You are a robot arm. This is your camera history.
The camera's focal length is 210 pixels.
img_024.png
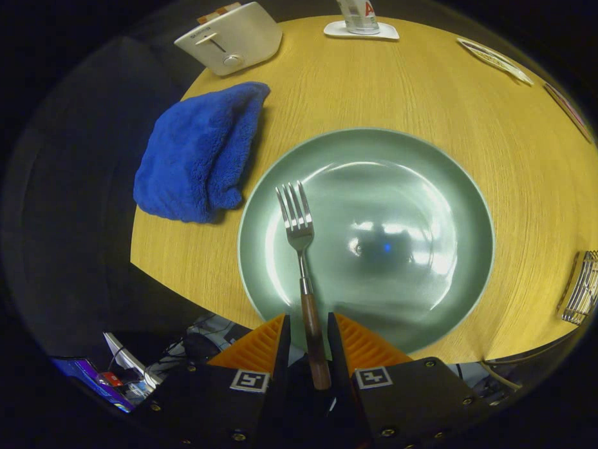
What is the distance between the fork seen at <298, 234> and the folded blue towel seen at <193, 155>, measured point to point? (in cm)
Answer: 12.6
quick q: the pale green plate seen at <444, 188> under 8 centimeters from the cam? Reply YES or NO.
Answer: NO
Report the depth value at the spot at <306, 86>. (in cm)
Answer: 21.6
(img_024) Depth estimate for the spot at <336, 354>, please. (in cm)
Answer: 8.4
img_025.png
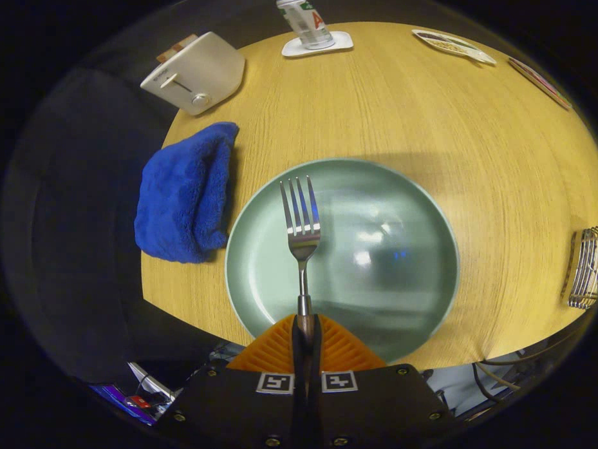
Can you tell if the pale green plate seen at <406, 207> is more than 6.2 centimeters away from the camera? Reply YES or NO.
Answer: YES
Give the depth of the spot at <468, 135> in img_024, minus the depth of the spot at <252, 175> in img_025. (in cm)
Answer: -9.7
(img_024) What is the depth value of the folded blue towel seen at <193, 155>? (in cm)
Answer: 16.8
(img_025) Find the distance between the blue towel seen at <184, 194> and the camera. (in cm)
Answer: 19.7
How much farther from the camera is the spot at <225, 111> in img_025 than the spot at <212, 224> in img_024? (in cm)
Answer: 8.3
